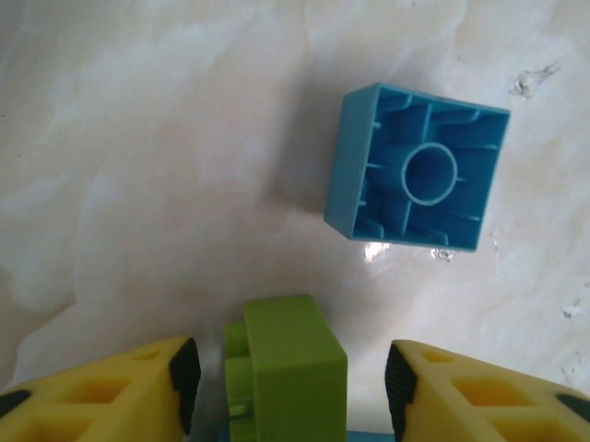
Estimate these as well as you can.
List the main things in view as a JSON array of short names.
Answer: ["blue brick", "green brick", "two gripper fingers", "tabletop"]
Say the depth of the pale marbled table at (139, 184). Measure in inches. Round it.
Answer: about 3 inches
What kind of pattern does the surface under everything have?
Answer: pale marbling
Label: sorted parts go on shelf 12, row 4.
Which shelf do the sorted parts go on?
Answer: shelf 12
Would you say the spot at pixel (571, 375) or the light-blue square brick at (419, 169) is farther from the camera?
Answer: the spot at pixel (571, 375)
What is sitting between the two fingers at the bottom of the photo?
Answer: a green brick
